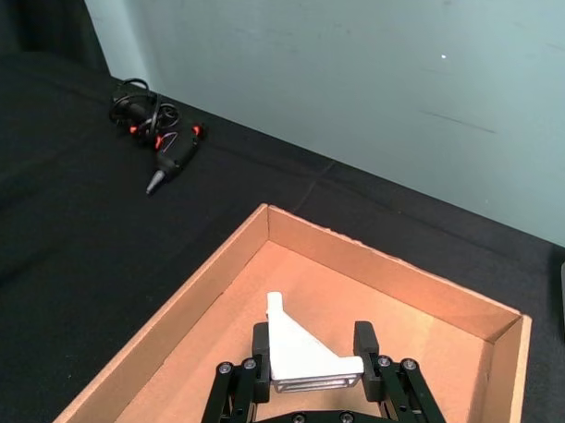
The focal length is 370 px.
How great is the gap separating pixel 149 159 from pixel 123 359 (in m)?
0.25

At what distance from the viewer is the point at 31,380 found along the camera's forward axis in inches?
9.03

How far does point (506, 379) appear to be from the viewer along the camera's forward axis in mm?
209

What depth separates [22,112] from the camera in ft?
1.53

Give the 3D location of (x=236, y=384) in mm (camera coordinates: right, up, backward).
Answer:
(-17, -64, -134)

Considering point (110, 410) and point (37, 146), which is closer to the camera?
point (110, 410)

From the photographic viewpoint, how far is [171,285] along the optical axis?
0.934 ft

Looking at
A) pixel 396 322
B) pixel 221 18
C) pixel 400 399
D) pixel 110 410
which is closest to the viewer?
pixel 400 399

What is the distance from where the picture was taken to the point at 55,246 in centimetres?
30.9

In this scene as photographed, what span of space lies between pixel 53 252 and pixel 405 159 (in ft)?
1.89

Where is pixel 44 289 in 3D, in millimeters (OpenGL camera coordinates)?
(-182, -60, -278)

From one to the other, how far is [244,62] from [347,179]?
482mm

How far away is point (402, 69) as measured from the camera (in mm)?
579

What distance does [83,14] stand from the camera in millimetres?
740

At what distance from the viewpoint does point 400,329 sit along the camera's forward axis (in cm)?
26.0

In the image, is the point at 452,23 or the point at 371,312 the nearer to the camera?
the point at 371,312

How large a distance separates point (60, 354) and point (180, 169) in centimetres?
20.3

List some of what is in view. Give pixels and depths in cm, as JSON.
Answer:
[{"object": "pale silver metal angle iron", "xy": [291, 339], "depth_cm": 14.8}]
